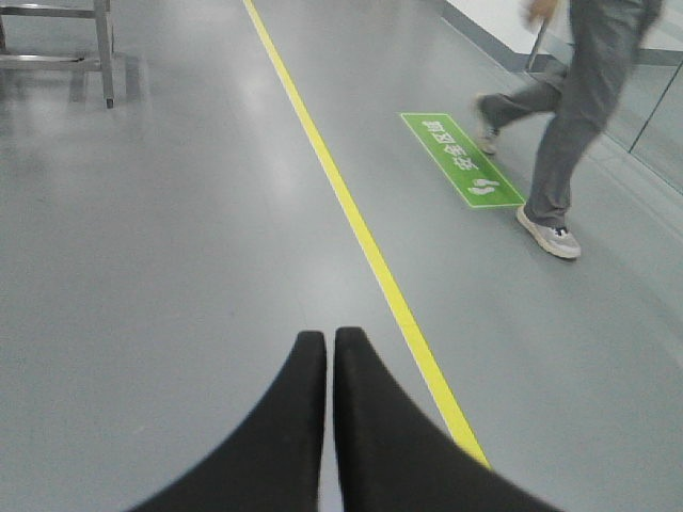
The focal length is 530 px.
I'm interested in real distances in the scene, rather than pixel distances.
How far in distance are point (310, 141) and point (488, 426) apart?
4.428 feet

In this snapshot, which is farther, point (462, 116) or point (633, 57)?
point (462, 116)

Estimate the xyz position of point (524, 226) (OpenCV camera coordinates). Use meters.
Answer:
(0.741, -0.020, 1.982)

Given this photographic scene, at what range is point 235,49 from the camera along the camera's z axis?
284.6 centimetres

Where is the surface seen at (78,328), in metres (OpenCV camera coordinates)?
(-0.615, 0.238, 1.311)

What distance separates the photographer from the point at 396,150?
228.2cm

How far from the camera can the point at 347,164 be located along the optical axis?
2124 mm

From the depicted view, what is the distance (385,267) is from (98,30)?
1.379 metres

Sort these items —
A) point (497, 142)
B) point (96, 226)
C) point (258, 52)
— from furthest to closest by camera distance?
point (258, 52), point (497, 142), point (96, 226)

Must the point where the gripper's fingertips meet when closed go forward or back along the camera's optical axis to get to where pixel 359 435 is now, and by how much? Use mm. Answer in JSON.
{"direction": "back", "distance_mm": 45}

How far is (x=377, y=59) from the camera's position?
3094 mm

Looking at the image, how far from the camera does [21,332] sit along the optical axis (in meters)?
1.278

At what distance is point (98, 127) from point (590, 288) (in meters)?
1.848

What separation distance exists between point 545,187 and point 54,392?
1.608m

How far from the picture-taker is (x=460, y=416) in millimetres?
1285

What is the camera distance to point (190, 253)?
157.7 centimetres

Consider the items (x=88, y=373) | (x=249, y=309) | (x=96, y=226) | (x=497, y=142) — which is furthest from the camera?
(x=497, y=142)

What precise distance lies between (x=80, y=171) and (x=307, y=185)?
783 mm

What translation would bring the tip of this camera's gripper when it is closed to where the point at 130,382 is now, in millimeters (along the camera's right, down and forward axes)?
(-452, 316, 1097)

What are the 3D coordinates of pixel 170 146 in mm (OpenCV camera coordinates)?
(-599, -326, 2013)

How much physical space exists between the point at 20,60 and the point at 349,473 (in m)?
2.313

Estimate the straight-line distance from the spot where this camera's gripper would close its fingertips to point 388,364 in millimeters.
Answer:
1302

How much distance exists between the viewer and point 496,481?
6.2 cm

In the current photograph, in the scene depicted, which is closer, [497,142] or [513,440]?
[513,440]

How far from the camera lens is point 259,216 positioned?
5.805 ft

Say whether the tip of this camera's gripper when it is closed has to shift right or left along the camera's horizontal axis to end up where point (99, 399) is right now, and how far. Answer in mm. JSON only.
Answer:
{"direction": "left", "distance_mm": 503}

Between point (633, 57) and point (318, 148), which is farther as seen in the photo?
point (318, 148)
